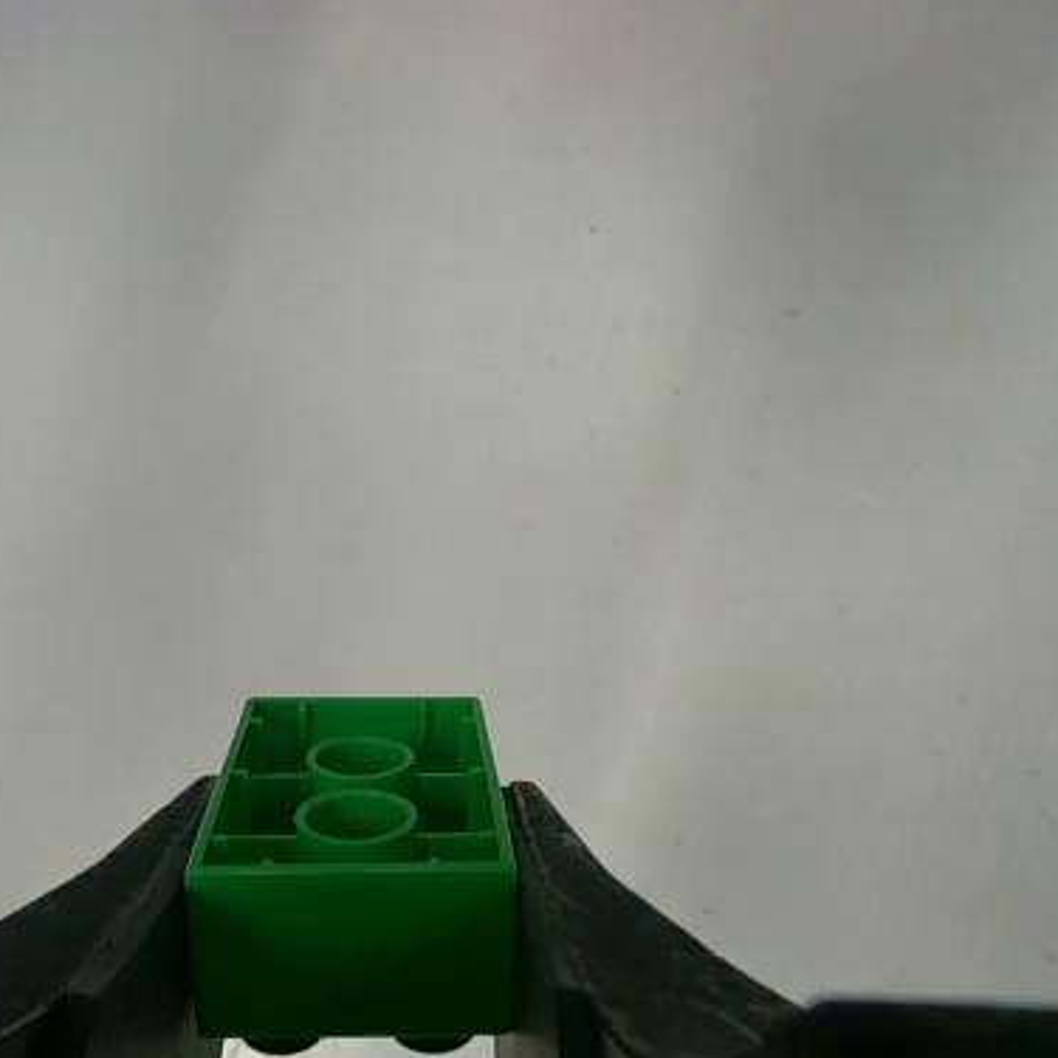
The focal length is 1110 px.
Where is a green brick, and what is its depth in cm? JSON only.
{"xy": [348, 878], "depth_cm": 10.4}
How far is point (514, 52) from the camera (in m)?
0.367
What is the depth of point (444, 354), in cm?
34.8
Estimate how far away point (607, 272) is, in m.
0.346
